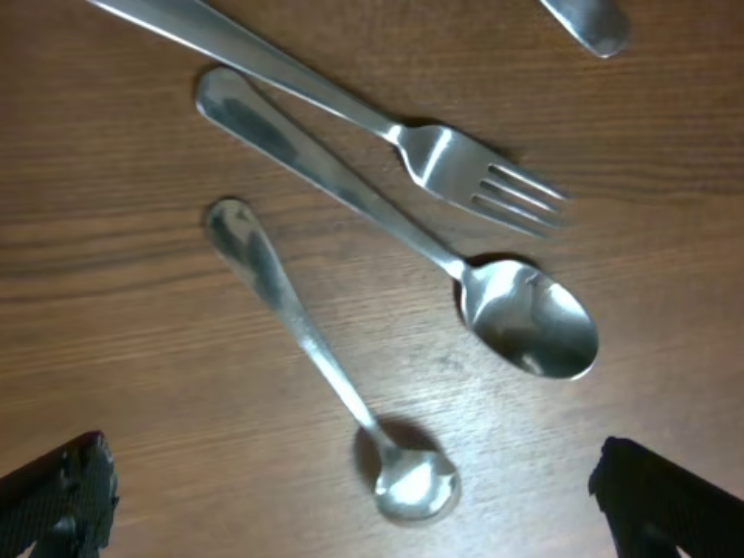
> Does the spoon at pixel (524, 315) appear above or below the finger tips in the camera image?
Above
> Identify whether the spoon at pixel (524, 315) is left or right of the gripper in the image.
Right
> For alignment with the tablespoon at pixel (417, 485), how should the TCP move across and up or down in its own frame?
3 cm right; 12 cm down
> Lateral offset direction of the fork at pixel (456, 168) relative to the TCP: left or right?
Right
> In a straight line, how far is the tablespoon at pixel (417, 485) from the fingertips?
16 cm
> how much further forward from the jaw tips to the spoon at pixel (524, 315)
13 cm
